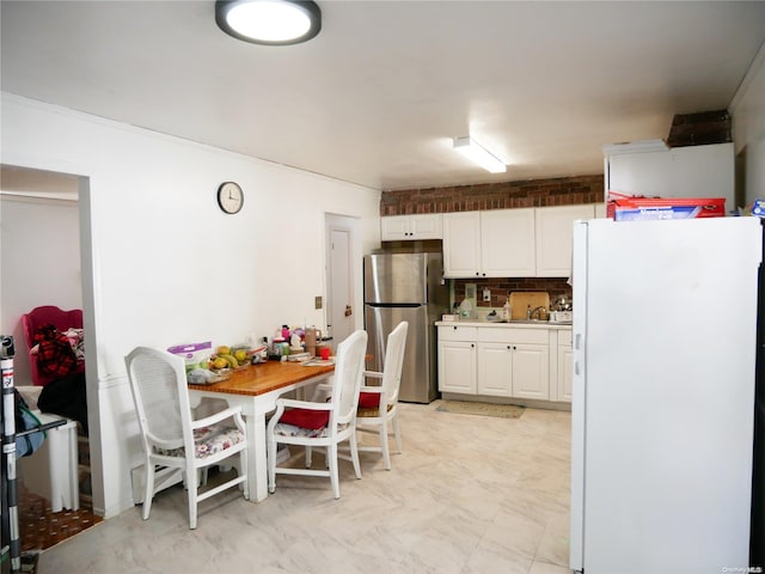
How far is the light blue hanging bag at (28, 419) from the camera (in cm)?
262.5
